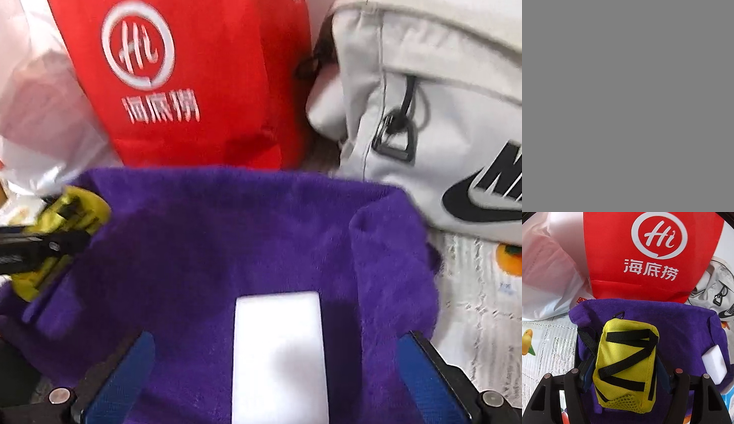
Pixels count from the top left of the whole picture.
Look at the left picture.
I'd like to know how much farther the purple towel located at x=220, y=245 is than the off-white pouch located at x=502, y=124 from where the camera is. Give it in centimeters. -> 10.1
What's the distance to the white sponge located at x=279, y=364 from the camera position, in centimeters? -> 14.9
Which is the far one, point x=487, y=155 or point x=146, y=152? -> point x=146, y=152
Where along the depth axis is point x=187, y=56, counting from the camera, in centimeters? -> 22.3
